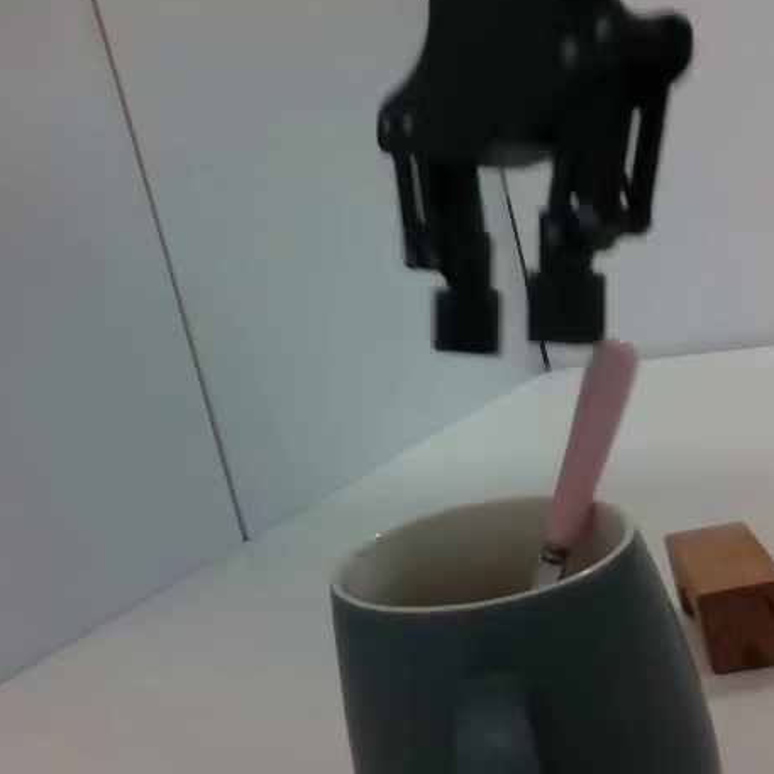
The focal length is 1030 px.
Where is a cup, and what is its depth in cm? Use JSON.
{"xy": [522, 674], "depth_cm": 22.8}
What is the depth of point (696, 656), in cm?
37.2
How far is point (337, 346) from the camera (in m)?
0.73
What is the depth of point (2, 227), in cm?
54.8
